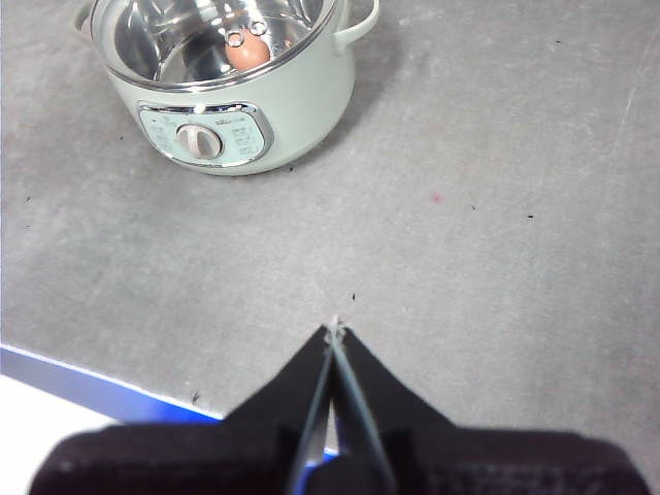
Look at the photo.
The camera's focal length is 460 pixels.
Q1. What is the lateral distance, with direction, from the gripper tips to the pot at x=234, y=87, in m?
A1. About 0.084 m left.

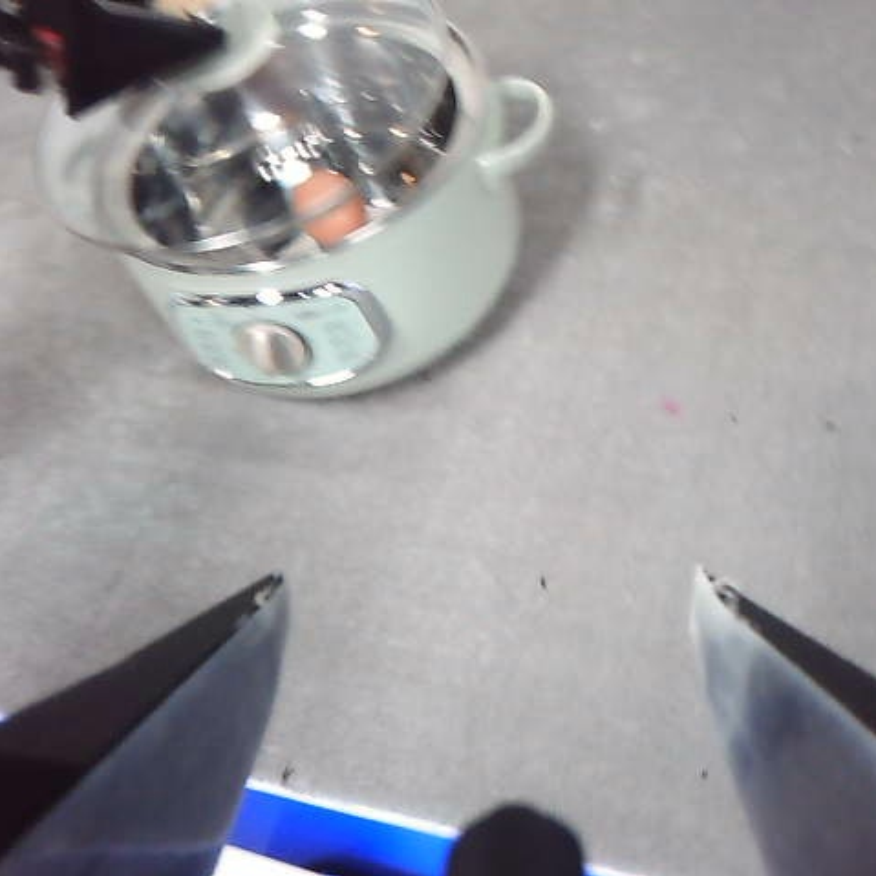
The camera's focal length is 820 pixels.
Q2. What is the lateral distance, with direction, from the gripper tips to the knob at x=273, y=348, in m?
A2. About 0.125 m left.

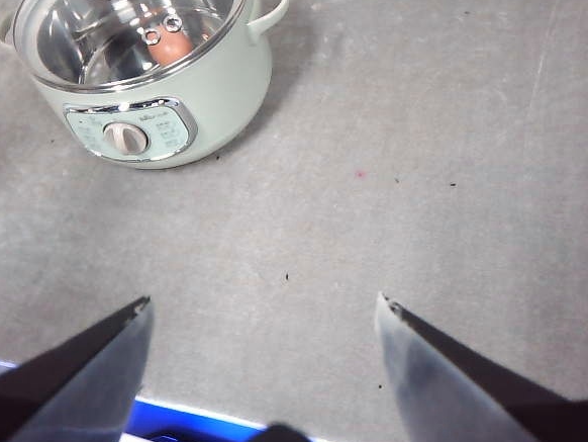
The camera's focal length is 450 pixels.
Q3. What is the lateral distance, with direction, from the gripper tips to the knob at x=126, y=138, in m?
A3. About 0.133 m left.

